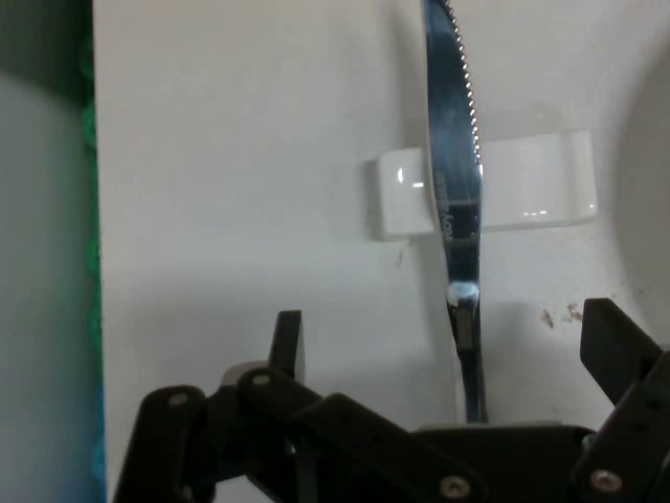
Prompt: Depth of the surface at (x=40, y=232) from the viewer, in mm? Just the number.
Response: 421

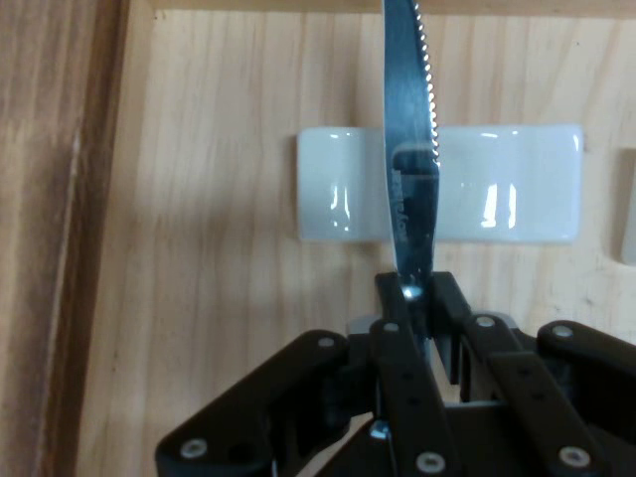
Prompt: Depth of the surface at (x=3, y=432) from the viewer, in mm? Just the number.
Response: 138

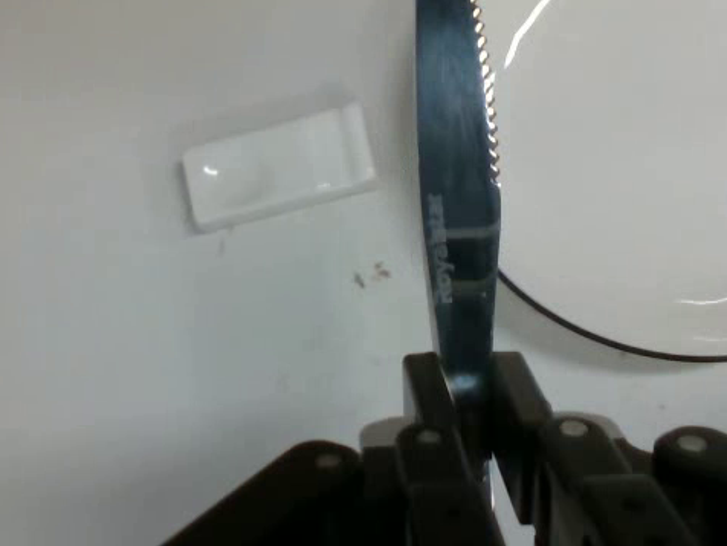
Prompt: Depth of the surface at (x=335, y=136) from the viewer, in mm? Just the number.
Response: 347

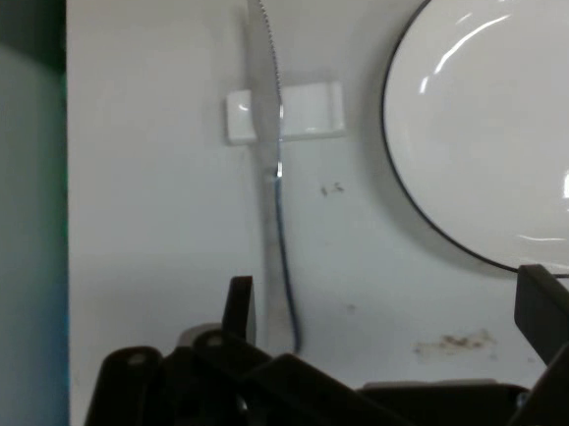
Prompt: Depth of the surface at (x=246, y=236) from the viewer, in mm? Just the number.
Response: 376

